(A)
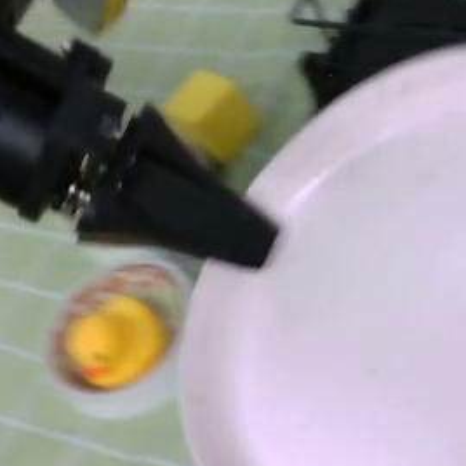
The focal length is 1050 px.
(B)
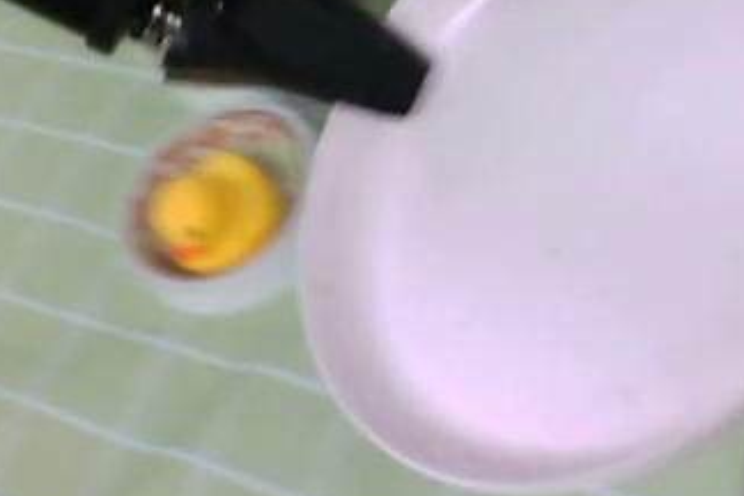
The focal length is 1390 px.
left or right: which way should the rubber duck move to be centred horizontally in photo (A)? right
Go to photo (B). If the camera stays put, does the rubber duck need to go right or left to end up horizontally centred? right
